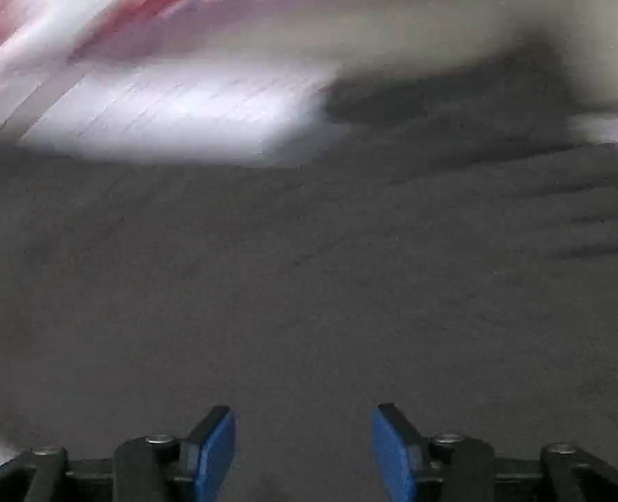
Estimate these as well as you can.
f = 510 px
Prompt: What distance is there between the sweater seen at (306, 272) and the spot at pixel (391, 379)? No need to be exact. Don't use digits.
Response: Eighty-eight millimetres.

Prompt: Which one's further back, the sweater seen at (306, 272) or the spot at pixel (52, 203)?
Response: The spot at pixel (52, 203).

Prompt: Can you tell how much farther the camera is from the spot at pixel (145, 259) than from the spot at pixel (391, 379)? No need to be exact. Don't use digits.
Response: Eighty-seven millimetres.

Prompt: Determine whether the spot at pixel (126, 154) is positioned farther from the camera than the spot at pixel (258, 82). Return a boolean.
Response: False

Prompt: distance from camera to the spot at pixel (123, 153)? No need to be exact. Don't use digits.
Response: Four hundred fifty millimetres.

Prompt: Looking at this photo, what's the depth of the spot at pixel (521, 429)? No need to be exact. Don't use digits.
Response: Two hundred twenty-three millimetres.

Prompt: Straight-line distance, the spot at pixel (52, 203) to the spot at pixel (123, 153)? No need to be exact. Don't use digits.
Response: Eighty millimetres.

